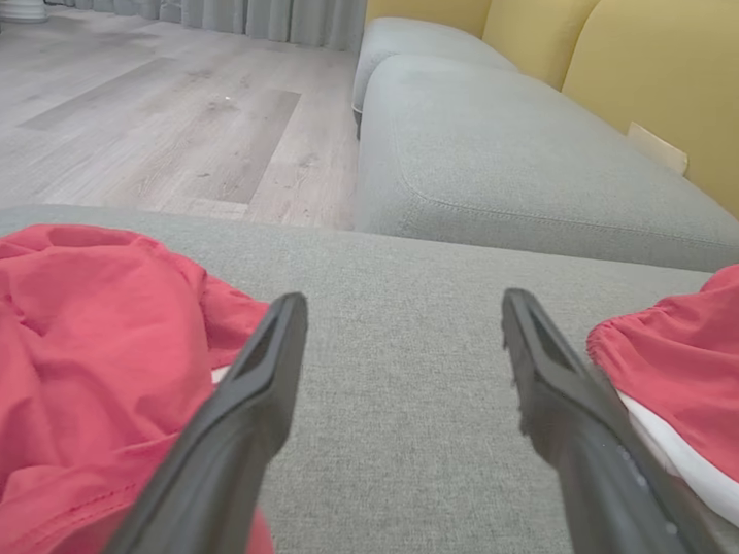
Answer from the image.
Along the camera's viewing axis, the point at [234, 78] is 8 feet out.
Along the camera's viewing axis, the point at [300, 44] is 11 feet out.
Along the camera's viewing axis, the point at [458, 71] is 4 feet out.
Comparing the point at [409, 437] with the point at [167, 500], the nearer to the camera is the point at [167, 500].
